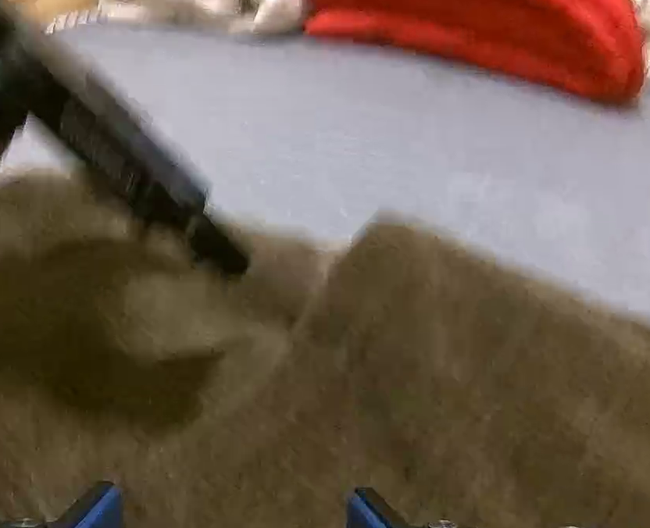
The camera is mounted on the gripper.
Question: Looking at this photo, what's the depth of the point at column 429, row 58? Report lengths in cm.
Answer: 96.9cm

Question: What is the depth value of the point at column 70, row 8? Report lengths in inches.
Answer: 47.5in

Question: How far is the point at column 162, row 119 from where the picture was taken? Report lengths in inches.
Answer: 25.8in

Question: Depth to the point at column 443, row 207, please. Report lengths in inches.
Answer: 19.6in

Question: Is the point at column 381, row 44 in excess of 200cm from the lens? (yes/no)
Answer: no

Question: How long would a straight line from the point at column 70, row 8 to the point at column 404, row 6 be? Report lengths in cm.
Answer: 78.6cm

